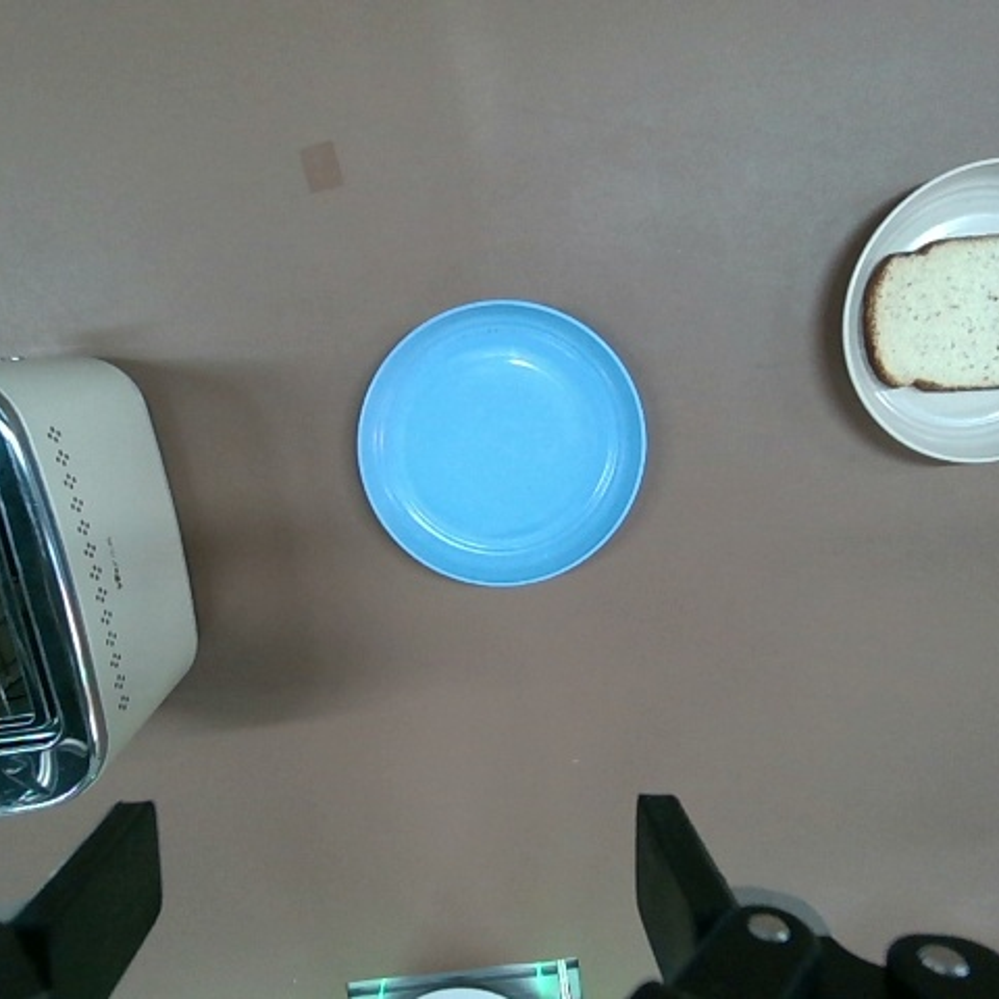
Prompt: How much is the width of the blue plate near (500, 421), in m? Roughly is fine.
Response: Approximately 0.20 m

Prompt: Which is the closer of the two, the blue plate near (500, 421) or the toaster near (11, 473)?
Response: The toaster

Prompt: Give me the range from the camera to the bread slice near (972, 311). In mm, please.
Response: Approximately 538 mm

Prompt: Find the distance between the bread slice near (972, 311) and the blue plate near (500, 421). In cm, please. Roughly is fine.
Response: Approximately 33 cm

